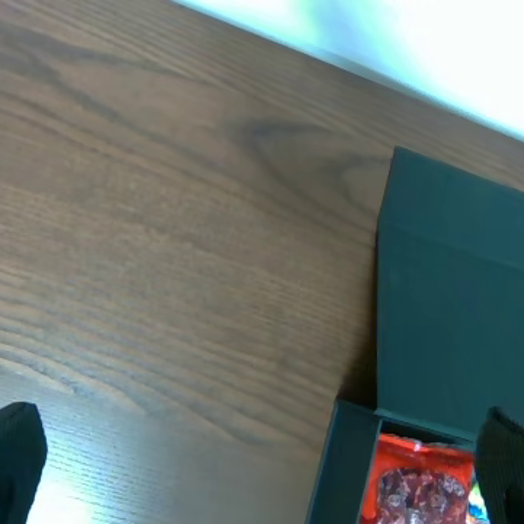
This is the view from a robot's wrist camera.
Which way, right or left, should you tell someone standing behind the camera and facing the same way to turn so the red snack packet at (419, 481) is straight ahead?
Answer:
right
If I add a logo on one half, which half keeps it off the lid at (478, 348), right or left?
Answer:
left
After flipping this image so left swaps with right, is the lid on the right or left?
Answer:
left
